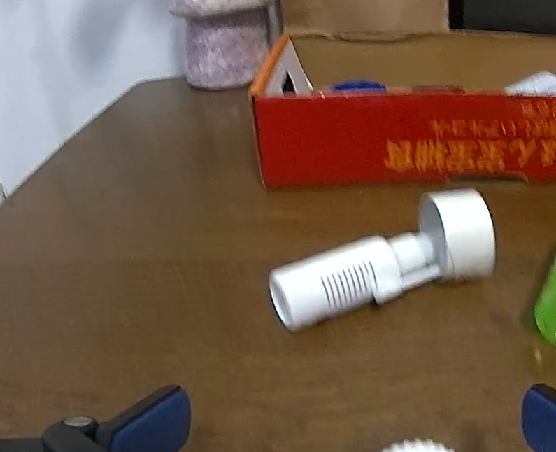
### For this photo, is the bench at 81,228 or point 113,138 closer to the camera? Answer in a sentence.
I'd say the bench at 81,228.

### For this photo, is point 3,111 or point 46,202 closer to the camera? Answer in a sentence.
I'd say point 46,202.

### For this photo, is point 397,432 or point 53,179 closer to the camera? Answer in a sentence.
I'd say point 397,432.

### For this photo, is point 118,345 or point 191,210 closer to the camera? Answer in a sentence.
I'd say point 118,345.

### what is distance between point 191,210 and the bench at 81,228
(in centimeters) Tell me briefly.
Close to 8.5 centimeters.

